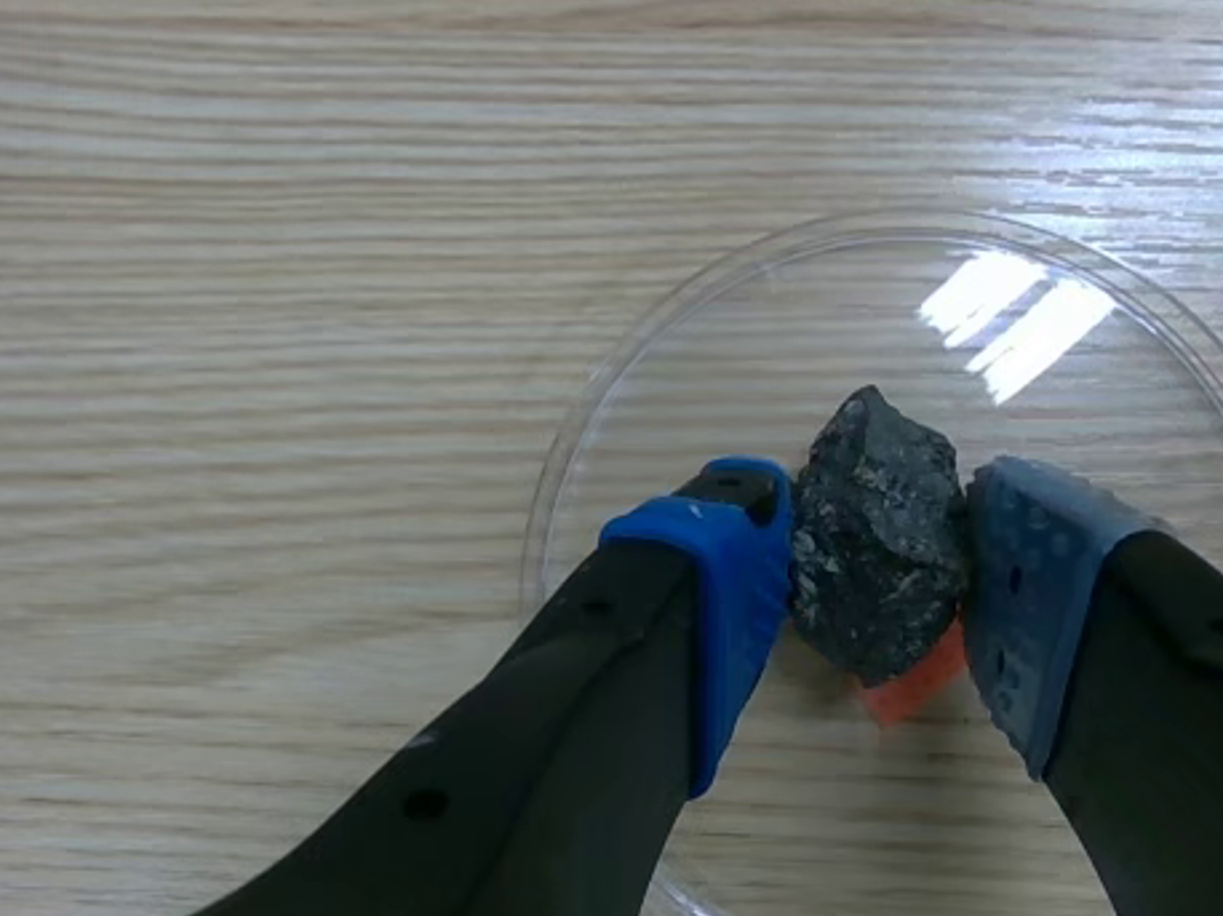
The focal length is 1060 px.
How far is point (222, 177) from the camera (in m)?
0.14
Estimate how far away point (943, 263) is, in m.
0.13
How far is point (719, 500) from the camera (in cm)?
12.2
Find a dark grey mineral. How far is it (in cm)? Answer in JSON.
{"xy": [869, 503], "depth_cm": 13.0}
